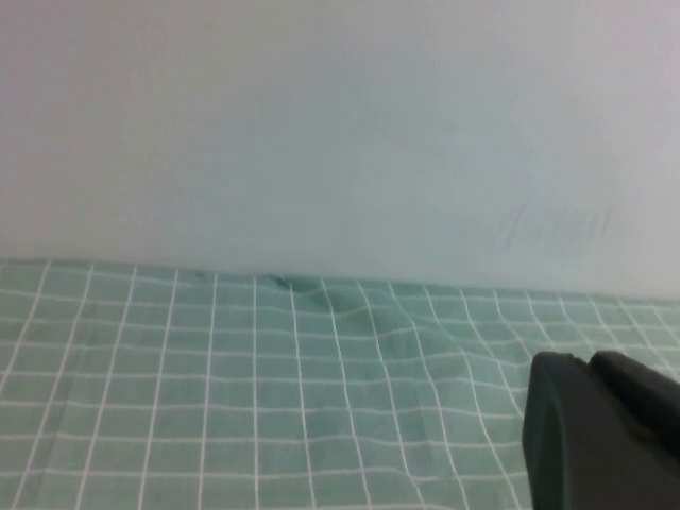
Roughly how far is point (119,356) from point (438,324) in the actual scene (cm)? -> Estimated: 36.9 centimeters.
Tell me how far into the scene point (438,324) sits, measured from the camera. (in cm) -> Point (438,324) sits about 78.7 centimeters away.
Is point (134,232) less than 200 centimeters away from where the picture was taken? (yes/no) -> yes
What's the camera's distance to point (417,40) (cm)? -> It's about 65.4 centimeters away.
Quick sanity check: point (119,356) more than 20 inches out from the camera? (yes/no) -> yes
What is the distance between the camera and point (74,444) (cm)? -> Roughly 57.2 centimeters from the viewpoint.
